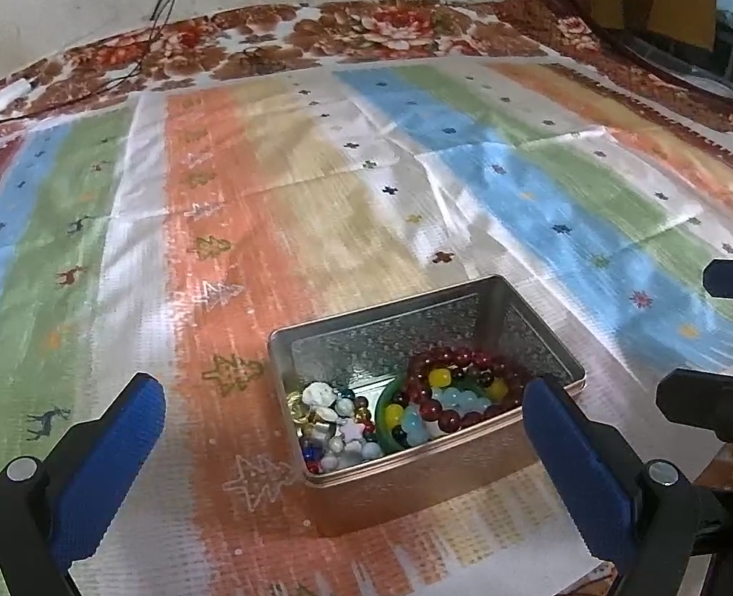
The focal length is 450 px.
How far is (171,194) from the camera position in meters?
0.453

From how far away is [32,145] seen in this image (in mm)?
574

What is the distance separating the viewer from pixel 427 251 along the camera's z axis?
383 millimetres

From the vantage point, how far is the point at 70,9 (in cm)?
75.5

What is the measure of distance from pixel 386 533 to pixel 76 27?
123.7cm

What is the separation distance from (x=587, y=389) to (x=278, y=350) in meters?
0.195

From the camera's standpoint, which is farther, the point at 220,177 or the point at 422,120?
the point at 422,120

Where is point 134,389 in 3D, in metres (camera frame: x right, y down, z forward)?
(-0.056, 0.023, 0.096)

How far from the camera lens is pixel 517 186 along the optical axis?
1.536ft

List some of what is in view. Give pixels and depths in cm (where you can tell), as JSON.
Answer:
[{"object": "floral blanket", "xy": [378, 31], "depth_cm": 92.0}, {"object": "striped mat", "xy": [262, 182], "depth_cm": 46.7}, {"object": "dark red bead bracelet", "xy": [469, 361]}, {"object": "green bangle", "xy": [383, 416]}]

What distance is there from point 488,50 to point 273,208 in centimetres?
82.3

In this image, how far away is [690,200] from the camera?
0.458 meters

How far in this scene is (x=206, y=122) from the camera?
595 mm

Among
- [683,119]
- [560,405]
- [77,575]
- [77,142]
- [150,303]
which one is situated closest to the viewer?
[560,405]

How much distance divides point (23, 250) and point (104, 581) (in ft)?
1.194

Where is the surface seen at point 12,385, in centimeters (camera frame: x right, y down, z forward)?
(-26.5, 7.4, 25.4)

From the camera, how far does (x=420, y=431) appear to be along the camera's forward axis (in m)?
0.239

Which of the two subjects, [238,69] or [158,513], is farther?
[238,69]
